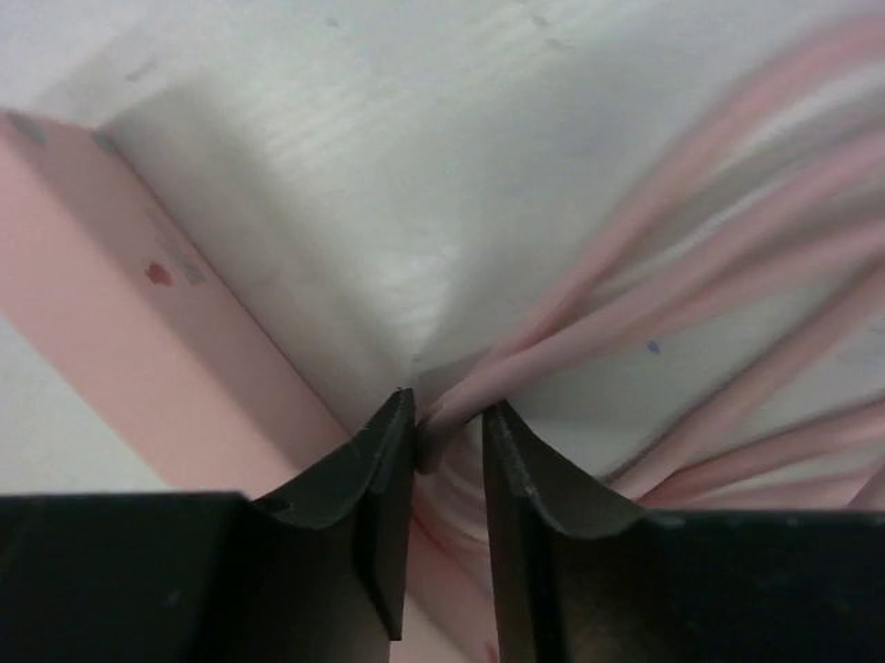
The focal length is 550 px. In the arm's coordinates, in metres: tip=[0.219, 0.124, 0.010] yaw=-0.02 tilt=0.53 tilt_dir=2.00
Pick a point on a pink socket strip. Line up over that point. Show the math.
Pink socket strip: pixel (708, 282)
Going straight down, the gripper lands at: (448, 405)
Offset right in the image ≈ 0.060 m
Offset up in the image ≈ 0.040 m
Image right, in the arm's axes = (cos(yaw), sin(yaw)) = (cos(-0.02), sin(-0.02)) = (1.000, -0.020)
Image up, in the arm's axes = (-sin(yaw), cos(yaw)) = (0.020, 1.000)
Move = offset right * image right + offset up * image up = 0.060 * (1.000, -0.020) + 0.040 * (0.020, 1.000) = (0.061, 0.039) m
Goal = tip + move = (0.219, 0.124) + (0.061, 0.039) = (0.280, 0.163) m
Length of the move = sqrt(0.061^2 + 0.039^2) = 0.072 m
Lined up already (within 0.02 m)? 0.072 >= 0.02, so no
